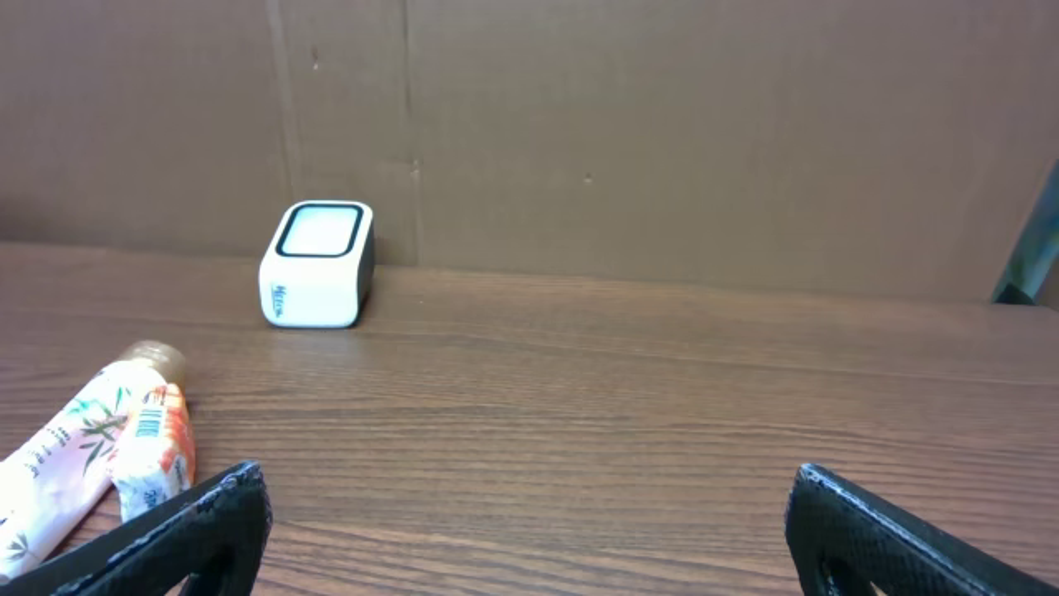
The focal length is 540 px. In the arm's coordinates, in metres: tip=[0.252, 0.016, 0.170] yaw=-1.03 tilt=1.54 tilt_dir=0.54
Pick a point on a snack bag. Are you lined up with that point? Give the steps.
Snack bag: at (153, 462)
Where the gripper would land if lowered vertically: below the image
Gap right in the image ≈ -0.191 m
Gap up in the image ≈ 0.142 m
Image right, in the arm's axes = (cos(yaw), sin(yaw)) = (cos(-1.03), sin(-1.03)) = (0.515, -0.857)
Image up, in the arm's axes = (-sin(yaw), cos(yaw)) = (0.857, 0.515)
Move = gap right × image right + gap up × image up = -0.191 × (0.515, -0.857) + 0.142 × (0.857, 0.515) = (0.023, 0.237) m
New position = tip + move = (0.252, 0.016) + (0.023, 0.237) = (0.275, 0.253) m
Length of the move = √(0.023² + 0.237²) = 0.238 m
Lined up (within 0.02 m)? 0.238 ≥ 0.02, so no
